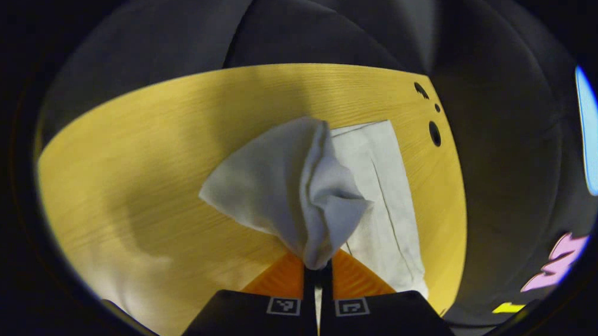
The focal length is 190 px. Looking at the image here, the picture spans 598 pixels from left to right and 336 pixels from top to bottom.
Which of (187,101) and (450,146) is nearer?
(187,101)

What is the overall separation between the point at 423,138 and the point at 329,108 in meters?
0.202

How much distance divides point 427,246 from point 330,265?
234 millimetres

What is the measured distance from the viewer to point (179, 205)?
9.6 cm

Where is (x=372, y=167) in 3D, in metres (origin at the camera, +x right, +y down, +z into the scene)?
(0.073, 0.000, 0.180)

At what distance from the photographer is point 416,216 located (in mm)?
214

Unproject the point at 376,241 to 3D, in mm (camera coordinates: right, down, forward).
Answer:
(77, 86, 168)

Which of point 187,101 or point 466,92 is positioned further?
point 466,92

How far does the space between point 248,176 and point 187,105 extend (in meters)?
0.069

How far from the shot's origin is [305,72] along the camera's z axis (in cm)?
15.7

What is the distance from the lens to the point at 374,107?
0.658 feet

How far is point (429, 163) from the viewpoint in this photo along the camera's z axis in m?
0.257

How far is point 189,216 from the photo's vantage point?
98mm

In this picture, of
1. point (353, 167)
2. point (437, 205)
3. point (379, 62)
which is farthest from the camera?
point (379, 62)

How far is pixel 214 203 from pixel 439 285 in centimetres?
47.0

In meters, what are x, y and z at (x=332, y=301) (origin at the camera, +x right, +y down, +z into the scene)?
(0.012, 0.064, 0.060)

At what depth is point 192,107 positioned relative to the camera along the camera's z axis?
4.22 inches

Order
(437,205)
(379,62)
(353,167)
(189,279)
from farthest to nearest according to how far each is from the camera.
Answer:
(379,62) > (437,205) > (353,167) > (189,279)

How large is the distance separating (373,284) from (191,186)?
0.119 m

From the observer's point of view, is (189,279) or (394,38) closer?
(189,279)

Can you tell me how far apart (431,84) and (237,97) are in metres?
0.495

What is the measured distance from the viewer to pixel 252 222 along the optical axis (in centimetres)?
11.1

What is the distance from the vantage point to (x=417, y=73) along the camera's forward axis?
380 millimetres
